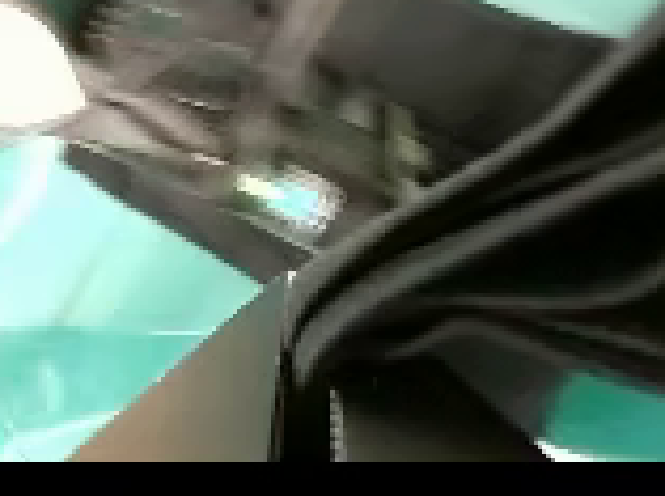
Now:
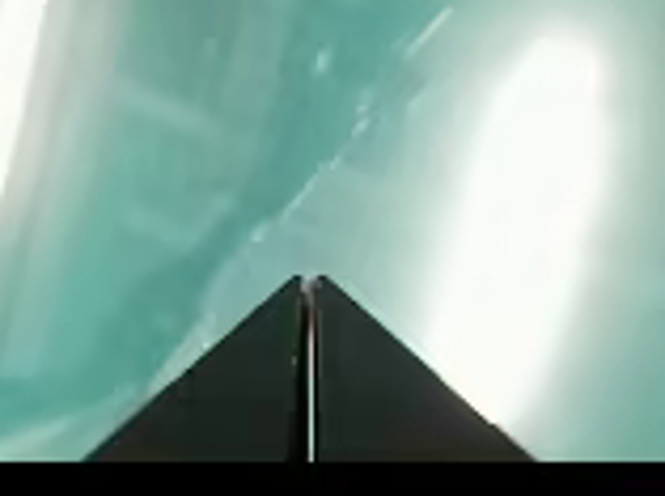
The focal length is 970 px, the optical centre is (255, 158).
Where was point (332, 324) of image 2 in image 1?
on the gripper
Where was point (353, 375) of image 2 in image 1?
on the gripper
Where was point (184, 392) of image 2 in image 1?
on the gripper
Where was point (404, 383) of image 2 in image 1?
on the gripper
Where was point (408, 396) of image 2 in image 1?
on the gripper
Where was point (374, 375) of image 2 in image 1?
on the gripper
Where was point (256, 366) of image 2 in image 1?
on the gripper
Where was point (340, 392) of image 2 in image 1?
on the gripper
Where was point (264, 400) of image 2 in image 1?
on the gripper
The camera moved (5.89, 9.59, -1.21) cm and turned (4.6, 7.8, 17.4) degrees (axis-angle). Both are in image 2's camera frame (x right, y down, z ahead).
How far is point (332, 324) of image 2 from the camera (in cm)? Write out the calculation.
Same point in image 1: it moves with the camera, so can't triangulate
Depth by eye ≈ 14.3 cm
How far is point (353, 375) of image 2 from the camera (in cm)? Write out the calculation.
Same point in image 1: it moves with the camera, so can't triangulate
Depth by eye ≈ 12.5 cm
